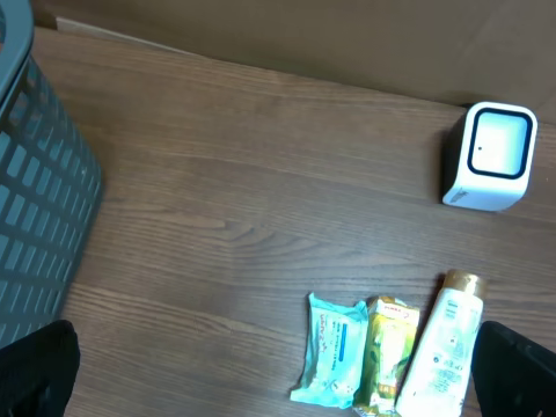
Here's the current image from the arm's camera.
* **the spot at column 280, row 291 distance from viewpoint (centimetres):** 48.8
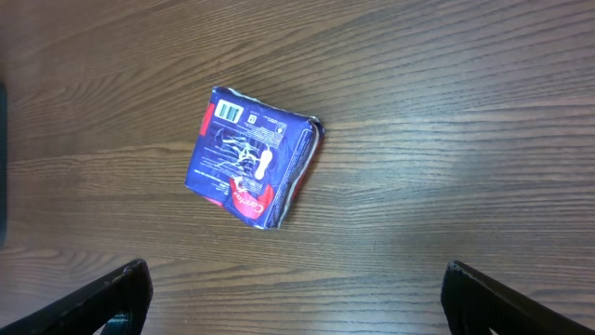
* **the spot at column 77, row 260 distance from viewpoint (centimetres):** 49.4
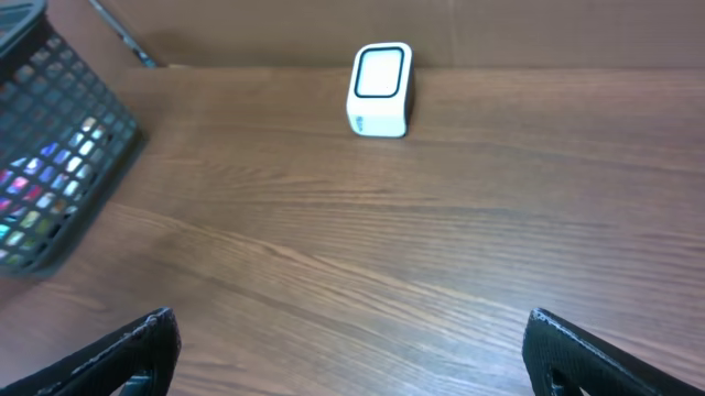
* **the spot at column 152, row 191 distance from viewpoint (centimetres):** 66.9
